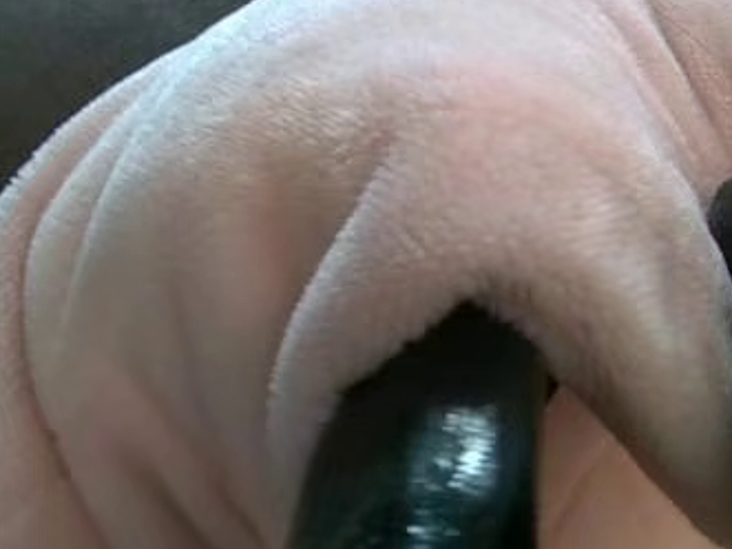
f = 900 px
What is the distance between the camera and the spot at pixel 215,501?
3.7 in
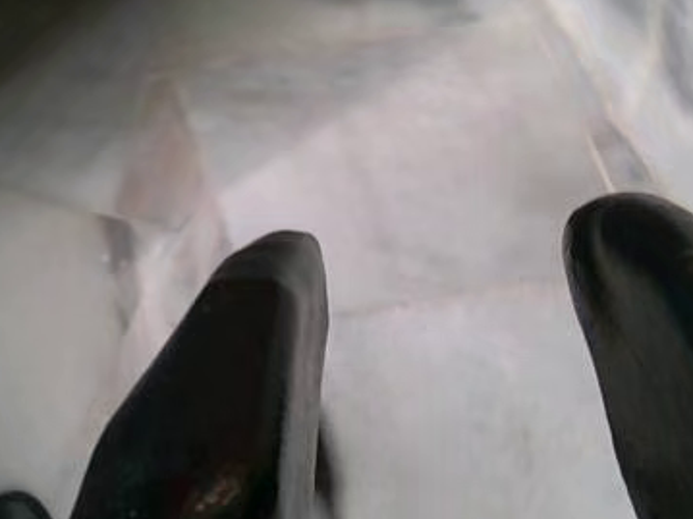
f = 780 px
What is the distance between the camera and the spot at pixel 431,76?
27.6 in
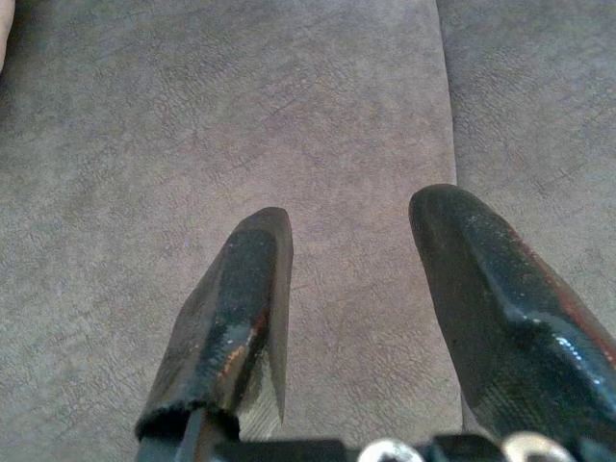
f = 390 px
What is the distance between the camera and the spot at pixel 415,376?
9.9 in
